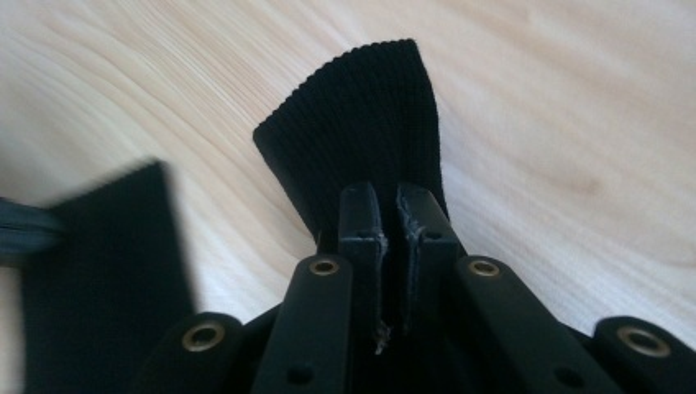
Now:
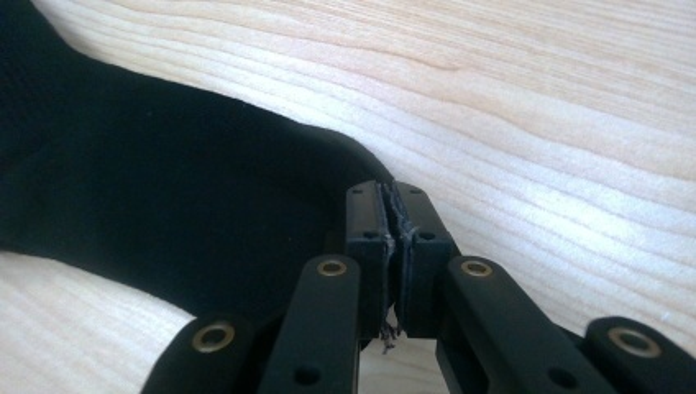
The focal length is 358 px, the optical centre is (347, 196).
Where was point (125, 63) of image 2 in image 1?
hidden
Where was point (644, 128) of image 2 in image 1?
out of view
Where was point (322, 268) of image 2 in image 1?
on the gripper
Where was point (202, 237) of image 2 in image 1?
out of view
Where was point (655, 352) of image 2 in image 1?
on the gripper
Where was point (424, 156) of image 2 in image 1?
out of view
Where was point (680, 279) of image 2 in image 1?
out of view
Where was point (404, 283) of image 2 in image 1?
on the gripper
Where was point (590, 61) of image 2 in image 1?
out of view
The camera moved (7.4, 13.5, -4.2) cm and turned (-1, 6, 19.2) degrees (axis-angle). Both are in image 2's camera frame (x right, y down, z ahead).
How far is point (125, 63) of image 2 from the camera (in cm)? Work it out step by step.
Same point in image 1: hidden, so can't triangulate
Depth ≈ 17.6 cm
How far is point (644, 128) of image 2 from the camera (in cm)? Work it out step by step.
Same point in image 1: out of view, so can't triangulate
Depth ≈ 13.8 cm
